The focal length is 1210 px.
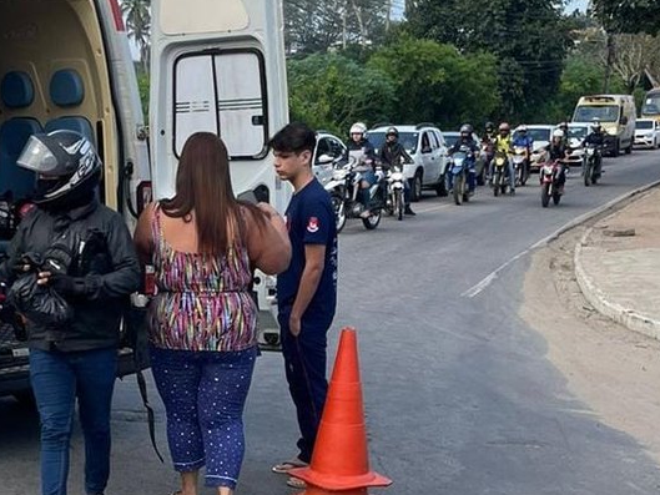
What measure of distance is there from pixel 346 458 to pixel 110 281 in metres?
1.45

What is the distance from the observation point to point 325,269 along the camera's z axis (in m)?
5.98

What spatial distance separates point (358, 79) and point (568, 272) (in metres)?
24.6

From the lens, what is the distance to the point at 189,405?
543 cm

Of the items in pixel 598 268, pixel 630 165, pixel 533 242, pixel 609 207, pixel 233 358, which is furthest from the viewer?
pixel 630 165

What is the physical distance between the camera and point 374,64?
4366cm

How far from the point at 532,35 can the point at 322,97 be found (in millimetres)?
14995

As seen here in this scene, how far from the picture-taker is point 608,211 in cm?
2558

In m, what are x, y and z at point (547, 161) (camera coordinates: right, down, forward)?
(4.69, -1.87, 26.57)

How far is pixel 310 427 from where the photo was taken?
6.18 meters

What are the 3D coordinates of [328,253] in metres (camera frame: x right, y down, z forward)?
(-0.01, 0.03, 5.94)

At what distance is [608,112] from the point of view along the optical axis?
4719 cm

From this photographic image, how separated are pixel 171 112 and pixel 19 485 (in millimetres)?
2352

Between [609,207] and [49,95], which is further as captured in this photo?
[609,207]

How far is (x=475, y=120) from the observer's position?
46636 millimetres

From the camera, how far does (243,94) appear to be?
269 inches

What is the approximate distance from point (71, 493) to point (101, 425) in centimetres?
69

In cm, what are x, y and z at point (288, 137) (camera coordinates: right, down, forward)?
(-20, -53, 580)

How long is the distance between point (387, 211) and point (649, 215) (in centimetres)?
502

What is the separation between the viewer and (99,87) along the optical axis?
714cm

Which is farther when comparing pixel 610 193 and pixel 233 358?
pixel 610 193

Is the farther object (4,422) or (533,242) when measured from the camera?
(533,242)

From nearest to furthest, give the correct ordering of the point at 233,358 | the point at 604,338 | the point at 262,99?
the point at 233,358 < the point at 262,99 < the point at 604,338
